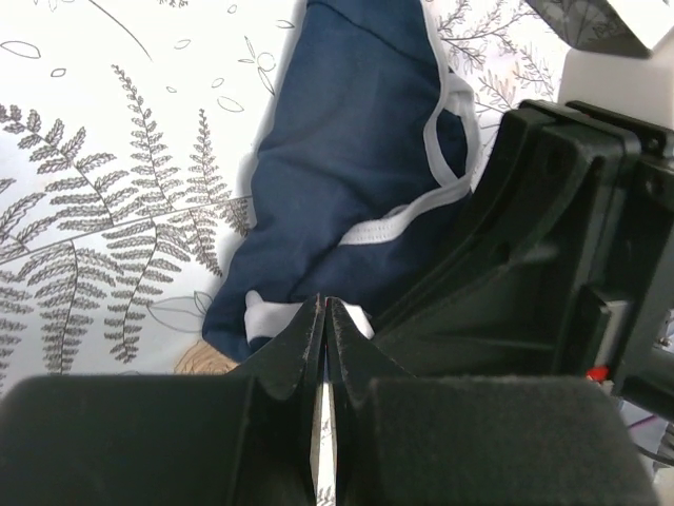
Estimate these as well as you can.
i need the depth for the underwear @ (358, 158)
[cm] It's roughly 17.5 centimeters from the lens.
Between the surface at (199, 330) and the surface at (185, 429), which is nearer the lens? It looks like the surface at (185, 429) is nearer.
Estimate the camera's range to the surface at (199, 154). [cm] Around 14.4 centimeters.
From where this photo was taken, how far away is the surface at (290, 245), in cm? 16.3 centimeters from the camera.
the depth at the surface at (161, 249), in cm? About 14.6 centimeters.
